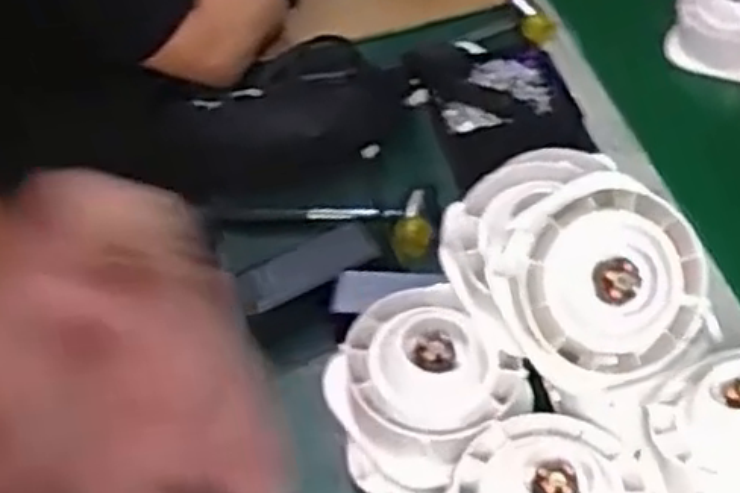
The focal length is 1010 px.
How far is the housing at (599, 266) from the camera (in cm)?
69.3
